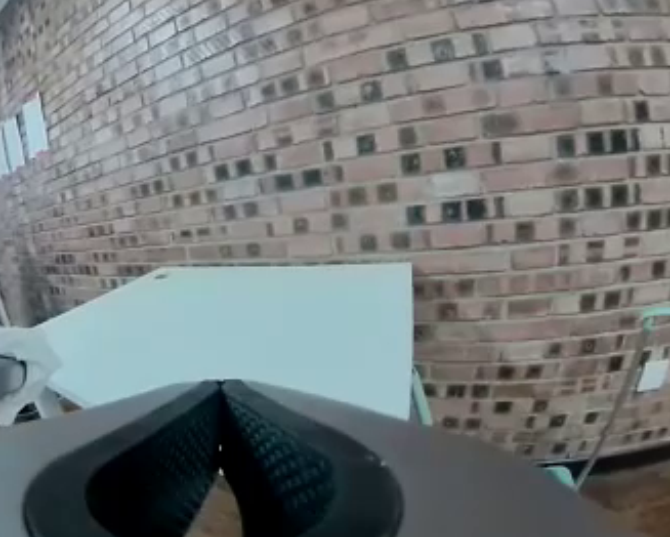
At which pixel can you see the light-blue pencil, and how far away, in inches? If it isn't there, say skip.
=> skip
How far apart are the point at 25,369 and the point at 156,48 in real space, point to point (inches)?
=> About 40.1 inches apart.
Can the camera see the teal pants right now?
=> No.
